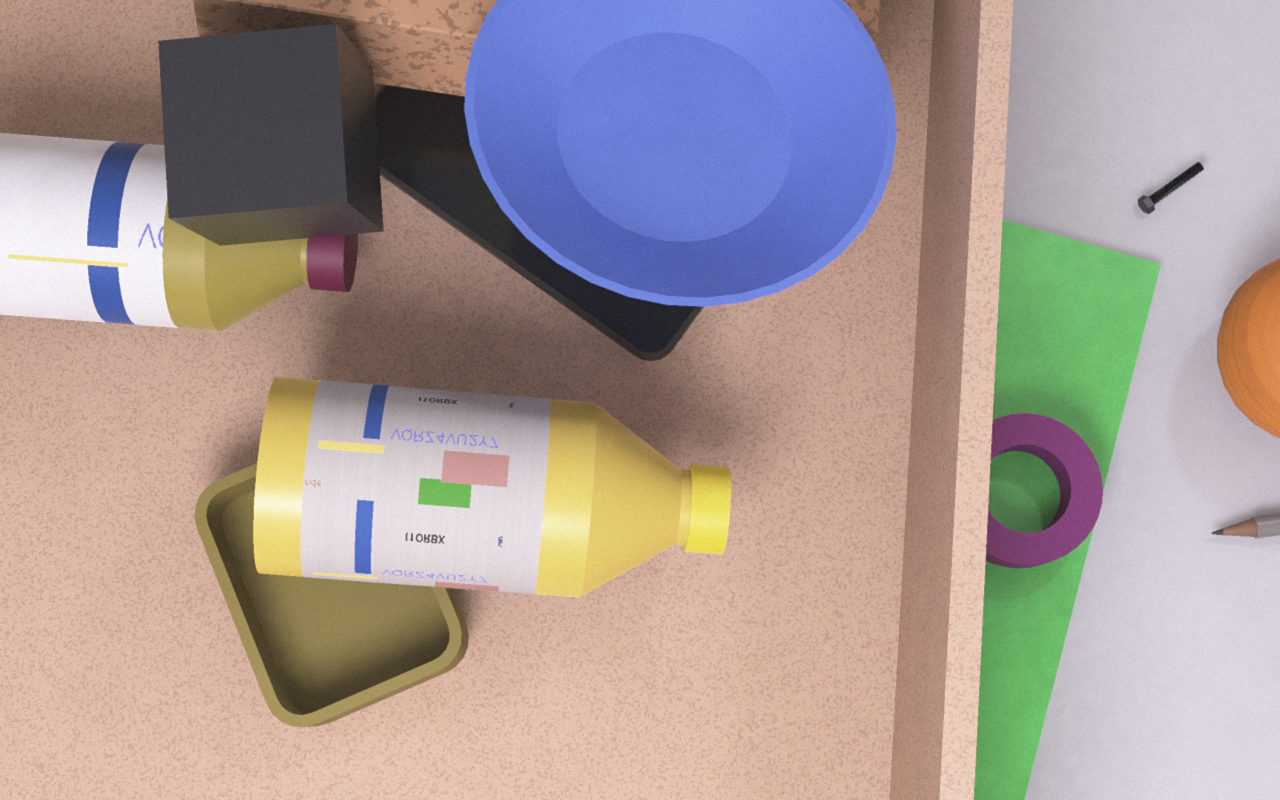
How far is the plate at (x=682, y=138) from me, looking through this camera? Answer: About 64.0 cm
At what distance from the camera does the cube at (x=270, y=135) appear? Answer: About 61.0 cm
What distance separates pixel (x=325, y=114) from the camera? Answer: About 60.9 cm
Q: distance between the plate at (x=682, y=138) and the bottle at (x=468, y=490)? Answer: About 13.5 cm
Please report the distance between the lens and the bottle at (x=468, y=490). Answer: About 62.5 cm
